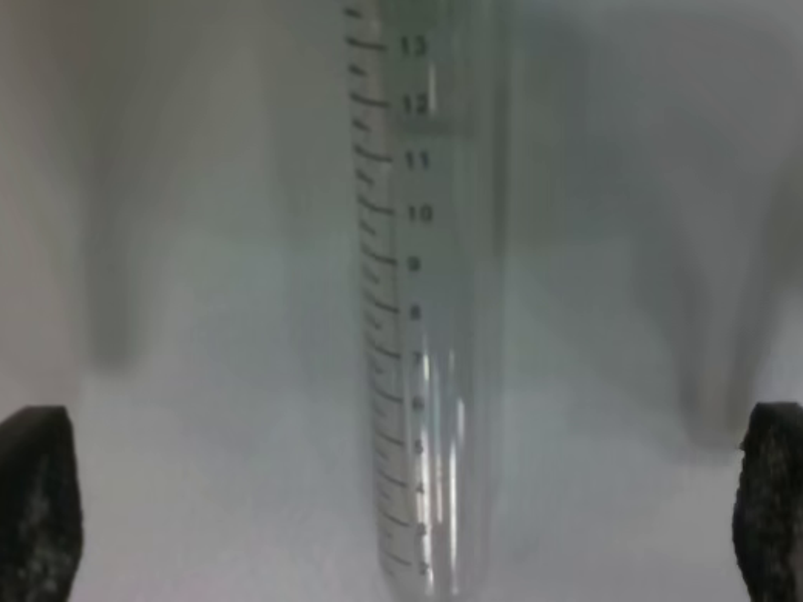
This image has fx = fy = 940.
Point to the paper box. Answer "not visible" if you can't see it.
not visible

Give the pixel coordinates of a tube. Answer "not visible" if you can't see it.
<422, 263>

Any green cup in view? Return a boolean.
False

